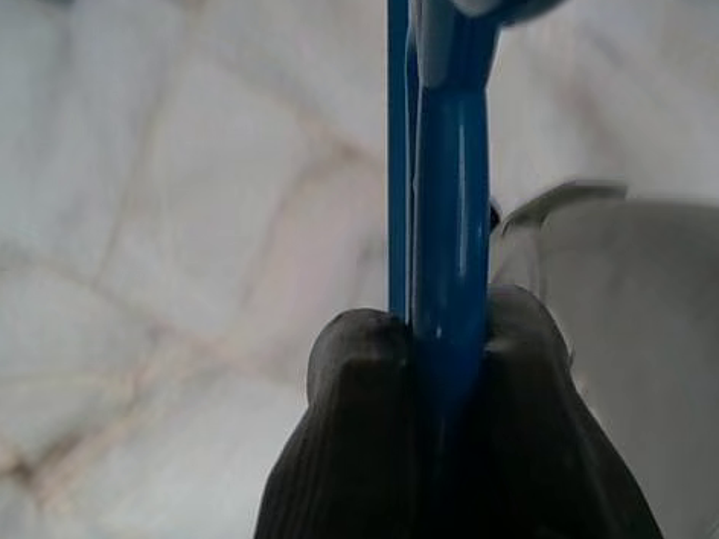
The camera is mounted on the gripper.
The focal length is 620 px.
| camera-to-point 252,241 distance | 0.657m |
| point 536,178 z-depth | 0.623m |
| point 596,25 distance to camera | 0.598m |
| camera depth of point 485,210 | 0.072m |
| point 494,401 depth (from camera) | 0.067m |
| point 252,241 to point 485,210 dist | 0.599m |
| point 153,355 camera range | 0.685m |
